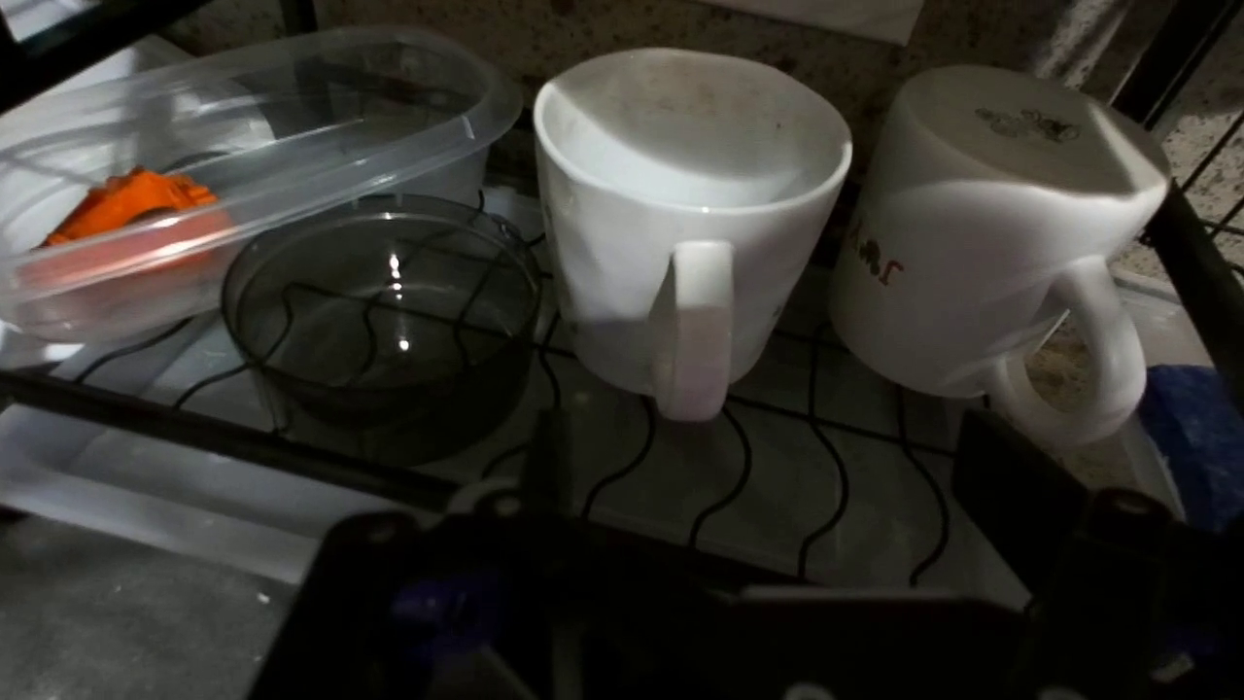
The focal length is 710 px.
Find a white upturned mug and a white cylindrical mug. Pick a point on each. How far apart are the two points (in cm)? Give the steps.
White upturned mug: pixel (972, 237), depth ≈ 24.5 cm
White cylindrical mug: pixel (623, 288), depth ≈ 22.4 cm
Difference across the image ≈ 12.1 cm
Depth difference = 24.5 - 22.4 = 2.1 cm
Distance = sqrt(difference across the image^2 + depth difference^2) = sqrt(12.1^2 + 2.1^2) = 12.3 cm
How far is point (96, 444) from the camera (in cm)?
25.0
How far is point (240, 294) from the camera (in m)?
0.24
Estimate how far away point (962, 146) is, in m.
0.24
